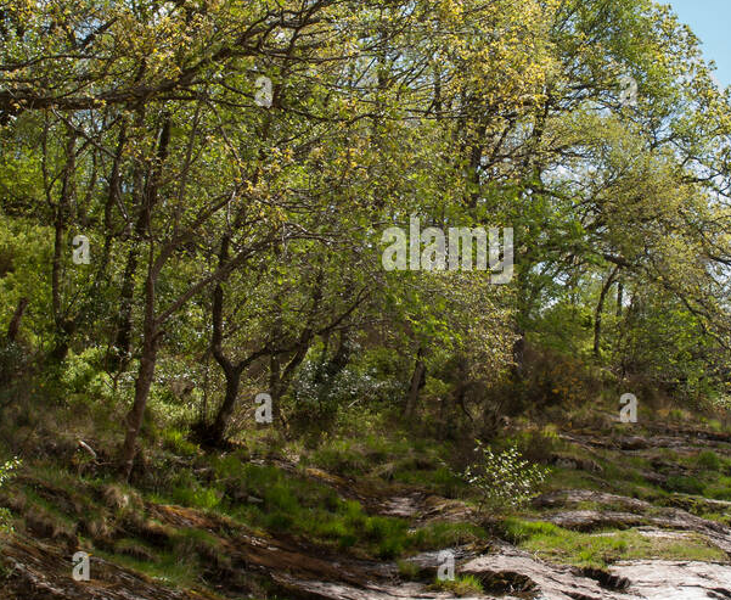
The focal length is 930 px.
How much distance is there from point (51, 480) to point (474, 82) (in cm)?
1220

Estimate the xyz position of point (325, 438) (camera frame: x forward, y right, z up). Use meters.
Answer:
(21.83, -0.89, -3.24)

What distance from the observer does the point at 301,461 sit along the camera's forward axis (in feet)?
64.9

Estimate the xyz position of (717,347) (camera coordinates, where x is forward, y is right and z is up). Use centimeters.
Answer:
(2343, 917, -123)

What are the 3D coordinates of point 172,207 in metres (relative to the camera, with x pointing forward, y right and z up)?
(16.11, -3.24, 1.57)

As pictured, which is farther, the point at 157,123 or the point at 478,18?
the point at 478,18

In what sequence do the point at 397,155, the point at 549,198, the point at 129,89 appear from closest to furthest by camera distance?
the point at 129,89
the point at 397,155
the point at 549,198

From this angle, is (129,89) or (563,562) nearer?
(129,89)

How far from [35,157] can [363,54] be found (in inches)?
446

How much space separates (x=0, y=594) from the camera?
954 cm

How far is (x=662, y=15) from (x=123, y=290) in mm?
20687

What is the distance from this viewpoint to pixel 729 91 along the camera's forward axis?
26.5 meters

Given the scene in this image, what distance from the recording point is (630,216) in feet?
85.5

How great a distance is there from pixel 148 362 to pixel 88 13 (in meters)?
5.66

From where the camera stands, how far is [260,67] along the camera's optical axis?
45.7ft

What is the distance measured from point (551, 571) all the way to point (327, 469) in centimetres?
604

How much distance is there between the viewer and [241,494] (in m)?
16.8

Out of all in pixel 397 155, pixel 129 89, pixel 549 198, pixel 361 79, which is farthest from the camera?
pixel 549 198

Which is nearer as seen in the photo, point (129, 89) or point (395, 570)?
point (129, 89)

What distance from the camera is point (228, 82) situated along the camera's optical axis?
14.1 metres

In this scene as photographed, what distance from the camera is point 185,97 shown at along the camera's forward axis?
12881 mm

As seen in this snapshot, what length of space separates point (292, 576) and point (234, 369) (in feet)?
17.4

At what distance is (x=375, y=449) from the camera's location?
22346 millimetres
